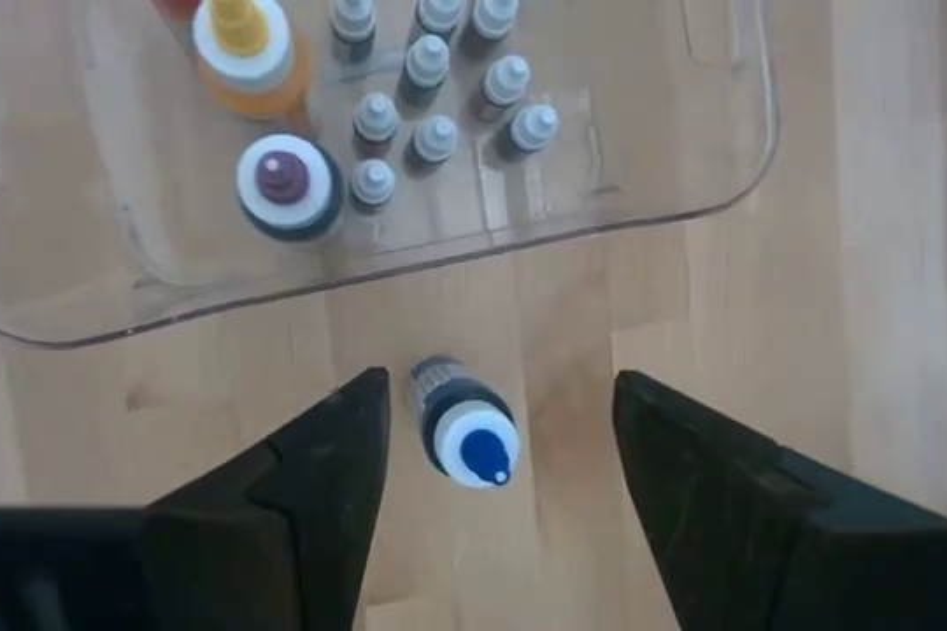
If the robot was trying to centre the yellow-capped orange bottle at (253, 49), did its aim overshoot to the left?

no

Which way should a virtual pan shift the view, left or right, so that the yellow-capped orange bottle at (253, 49) drifts toward the edge?

right

